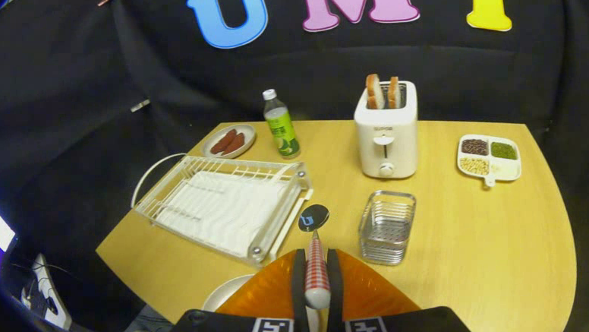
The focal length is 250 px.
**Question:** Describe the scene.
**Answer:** A light wooden table stands against black cloth with colourful letters on it. On the table are a white toaster holding bread, a bottle with a green label, a dish rack, a wire basket, a divided dish and a plate of sausage-like items. A gripper with orange parts reaches in from the bottom edge.

**Question:** How far into the scene is point (x=351, y=181), counting from the camera? Use cm.
**Answer:** 51.9 cm

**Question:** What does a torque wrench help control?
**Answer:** How tightly a bolt is turned

**Question:** Can you see whether point (x=247, y=254) or the white toaster at pixel (x=386, y=133) is farther from the camera?
**Answer:** The white toaster at pixel (x=386, y=133)

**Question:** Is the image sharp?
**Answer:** It is fairly clear overall, but a little soft and grainy.

**Question:** Of the two, the wooden table at pixel (x=473, y=243) and the green-labelled bottle at pixel (x=281, y=124), which is closest to the camera?
**Answer:** The wooden table

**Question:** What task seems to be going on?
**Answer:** Possibly handling kitchen items with a gripper

